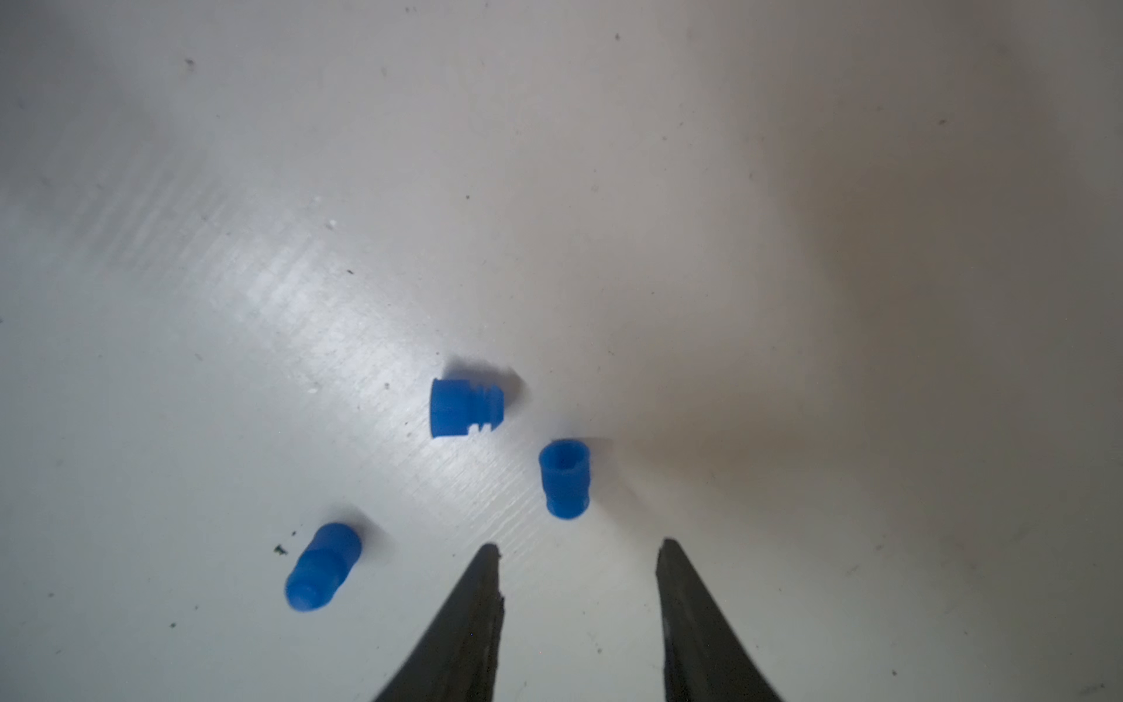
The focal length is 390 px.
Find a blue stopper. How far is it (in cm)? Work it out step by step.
Pixel: (329, 557)
Endpoints: (301, 554), (342, 582)
Apparent size = √((342 − 301)² + (582 − 554)²) = 50 px
True size ≈ 1.5 cm
Distance from the camera = focal length × true size ÷ apparent size = 390 × 1.5 ÷ 50 = 11.7 cm
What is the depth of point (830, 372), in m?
0.136
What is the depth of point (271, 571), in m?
0.132
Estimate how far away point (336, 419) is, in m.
0.122
